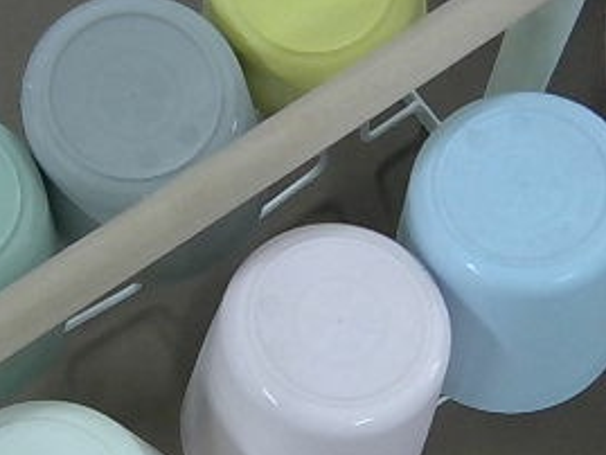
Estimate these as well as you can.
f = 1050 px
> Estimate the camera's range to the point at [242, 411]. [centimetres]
25.1 centimetres
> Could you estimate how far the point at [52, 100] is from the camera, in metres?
0.266 metres
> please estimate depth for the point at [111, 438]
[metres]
0.243 metres
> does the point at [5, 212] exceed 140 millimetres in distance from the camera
Yep
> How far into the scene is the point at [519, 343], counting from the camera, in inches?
10.8 inches
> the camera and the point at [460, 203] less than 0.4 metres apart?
Yep
